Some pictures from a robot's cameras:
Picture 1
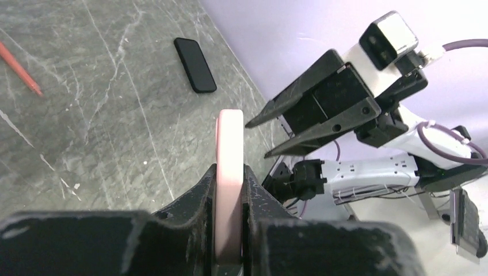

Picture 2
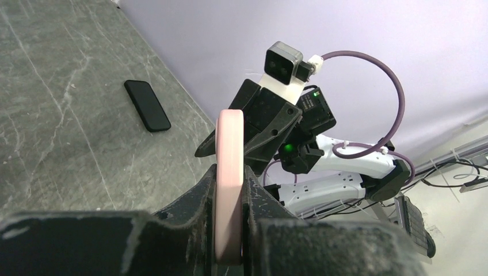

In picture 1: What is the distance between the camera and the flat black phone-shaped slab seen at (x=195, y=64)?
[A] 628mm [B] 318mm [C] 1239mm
A
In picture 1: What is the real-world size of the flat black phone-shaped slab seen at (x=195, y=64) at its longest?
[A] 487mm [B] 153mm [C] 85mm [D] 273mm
B
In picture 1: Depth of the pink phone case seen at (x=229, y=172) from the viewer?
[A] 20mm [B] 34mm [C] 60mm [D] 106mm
D
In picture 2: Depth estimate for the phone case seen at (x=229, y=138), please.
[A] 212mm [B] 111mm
B
